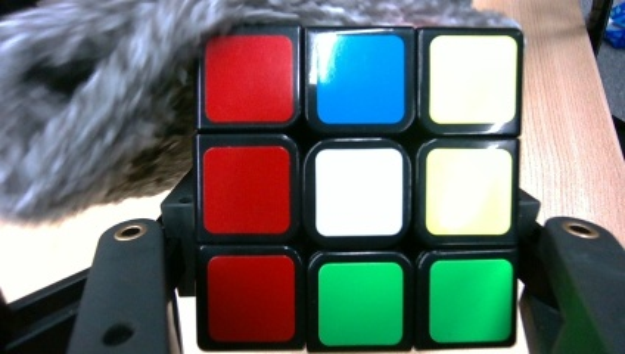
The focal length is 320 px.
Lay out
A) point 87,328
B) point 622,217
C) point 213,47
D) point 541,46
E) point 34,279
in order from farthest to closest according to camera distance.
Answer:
1. point 541,46
2. point 34,279
3. point 622,217
4. point 213,47
5. point 87,328

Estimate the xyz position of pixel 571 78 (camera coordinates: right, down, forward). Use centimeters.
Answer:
(17.8, -6.8, 21.8)

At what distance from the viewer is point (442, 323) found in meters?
0.069

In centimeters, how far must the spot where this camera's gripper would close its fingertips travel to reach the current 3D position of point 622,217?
16.4

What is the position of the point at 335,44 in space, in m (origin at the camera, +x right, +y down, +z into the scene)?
(0.005, -0.027, 0.065)

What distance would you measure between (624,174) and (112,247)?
0.245m

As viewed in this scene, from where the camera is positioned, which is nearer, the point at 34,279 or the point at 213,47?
the point at 213,47

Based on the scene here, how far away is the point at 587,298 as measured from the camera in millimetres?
49

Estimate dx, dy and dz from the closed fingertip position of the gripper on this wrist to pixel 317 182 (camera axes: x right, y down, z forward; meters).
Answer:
(-0.009, -0.001, -0.042)

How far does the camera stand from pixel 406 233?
0.071m

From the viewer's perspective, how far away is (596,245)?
0.062 m

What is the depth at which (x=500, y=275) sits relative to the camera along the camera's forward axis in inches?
2.68

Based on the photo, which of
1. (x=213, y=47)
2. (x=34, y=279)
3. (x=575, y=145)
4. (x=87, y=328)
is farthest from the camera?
(x=34, y=279)

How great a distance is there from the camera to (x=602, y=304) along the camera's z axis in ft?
0.157

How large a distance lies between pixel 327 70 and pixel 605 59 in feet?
4.614

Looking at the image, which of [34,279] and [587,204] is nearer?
[587,204]

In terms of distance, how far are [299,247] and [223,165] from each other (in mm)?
25

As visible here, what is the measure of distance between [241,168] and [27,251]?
252 mm

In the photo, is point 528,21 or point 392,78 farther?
point 528,21

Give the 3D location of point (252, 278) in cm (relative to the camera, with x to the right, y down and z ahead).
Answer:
(-1.3, 2.2, 7.1)

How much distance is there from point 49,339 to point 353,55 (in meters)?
0.082

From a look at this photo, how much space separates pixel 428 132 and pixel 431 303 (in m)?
0.037

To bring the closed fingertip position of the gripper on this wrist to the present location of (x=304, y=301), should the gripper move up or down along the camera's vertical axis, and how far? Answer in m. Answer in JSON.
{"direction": "down", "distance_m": 0.026}

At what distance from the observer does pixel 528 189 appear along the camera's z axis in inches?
7.25

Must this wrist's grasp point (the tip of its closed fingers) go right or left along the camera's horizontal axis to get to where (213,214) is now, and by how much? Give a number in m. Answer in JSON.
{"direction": "left", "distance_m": 0.032}

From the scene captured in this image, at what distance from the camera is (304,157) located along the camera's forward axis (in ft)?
0.231

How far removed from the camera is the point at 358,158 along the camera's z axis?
6.9 centimetres
